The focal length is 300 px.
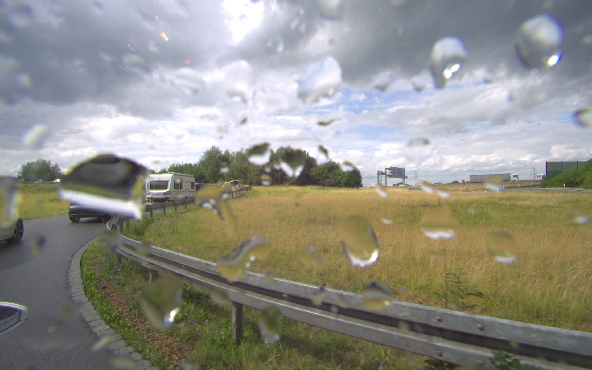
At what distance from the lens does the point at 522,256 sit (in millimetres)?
7965

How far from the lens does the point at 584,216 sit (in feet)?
62.0

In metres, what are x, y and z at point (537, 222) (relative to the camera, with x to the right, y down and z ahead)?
(13.72, 1.74, 17.22)

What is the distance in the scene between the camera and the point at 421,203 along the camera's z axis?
2574 cm

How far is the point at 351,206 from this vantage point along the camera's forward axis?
23.9m

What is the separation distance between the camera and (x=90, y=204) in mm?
14080

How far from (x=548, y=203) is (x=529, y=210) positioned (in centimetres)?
400

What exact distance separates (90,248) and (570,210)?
27662mm

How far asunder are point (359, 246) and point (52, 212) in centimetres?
2004

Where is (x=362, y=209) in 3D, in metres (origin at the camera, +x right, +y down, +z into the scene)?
(4.95, 1.34, 22.63)

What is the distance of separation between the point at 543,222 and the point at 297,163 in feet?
205

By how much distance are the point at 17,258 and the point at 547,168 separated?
95.0 m

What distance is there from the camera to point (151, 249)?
26.2 ft

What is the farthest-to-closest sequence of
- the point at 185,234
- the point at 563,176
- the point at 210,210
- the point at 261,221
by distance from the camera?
1. the point at 563,176
2. the point at 210,210
3. the point at 261,221
4. the point at 185,234

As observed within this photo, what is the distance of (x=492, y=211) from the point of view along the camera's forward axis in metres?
21.2

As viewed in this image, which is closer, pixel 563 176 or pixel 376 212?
pixel 376 212

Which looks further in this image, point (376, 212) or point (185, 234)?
point (376, 212)

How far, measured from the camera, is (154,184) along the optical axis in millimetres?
25690

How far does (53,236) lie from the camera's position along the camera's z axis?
9862 mm

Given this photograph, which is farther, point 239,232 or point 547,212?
point 547,212

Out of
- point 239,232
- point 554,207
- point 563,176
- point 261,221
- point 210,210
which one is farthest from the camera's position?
point 563,176

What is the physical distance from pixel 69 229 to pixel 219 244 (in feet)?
24.1

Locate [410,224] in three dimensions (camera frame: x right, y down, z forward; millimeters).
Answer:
(6740, 1940, 17810)
